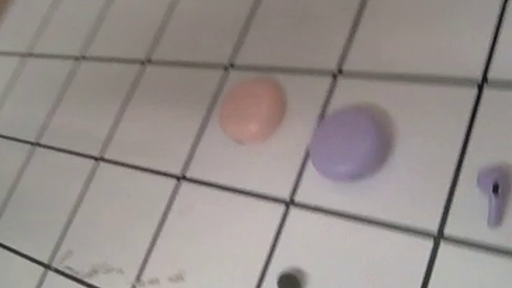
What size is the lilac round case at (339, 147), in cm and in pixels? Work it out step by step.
Real size ≈ 5.0 cm
Edges: (311, 157), (388, 131)
Apparent size = √((388 − 311)² + (157 − 131)²) = 81 px
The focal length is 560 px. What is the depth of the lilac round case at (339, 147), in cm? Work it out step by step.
Depth = focal length × real size ÷ apparent size = 560 × 5.0 ÷ 81 = 34.6 cm
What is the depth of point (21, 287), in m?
0.47
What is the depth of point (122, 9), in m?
0.57
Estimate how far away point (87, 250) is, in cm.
44.6
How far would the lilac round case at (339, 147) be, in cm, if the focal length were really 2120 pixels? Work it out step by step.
Depth = focal length × real size ÷ apparent size = 2120 × 5.0 ÷ 81 = 130.9 cm
